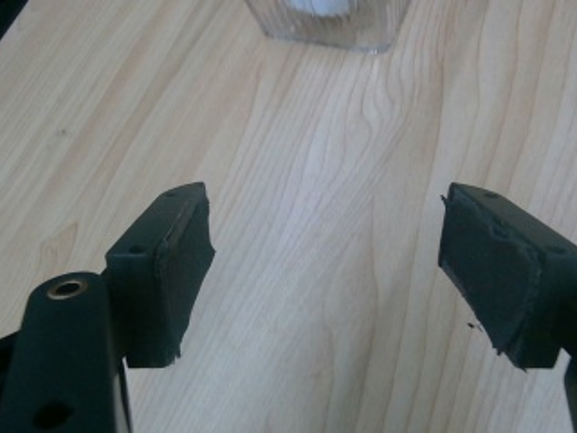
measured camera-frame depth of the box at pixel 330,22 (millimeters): 198
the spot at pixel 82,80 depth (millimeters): 277
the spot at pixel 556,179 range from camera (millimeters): 161
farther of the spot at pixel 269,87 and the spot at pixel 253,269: spot at pixel 269,87
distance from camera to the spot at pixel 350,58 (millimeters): 213
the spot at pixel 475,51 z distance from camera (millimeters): 191
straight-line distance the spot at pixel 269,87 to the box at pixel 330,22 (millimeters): 48
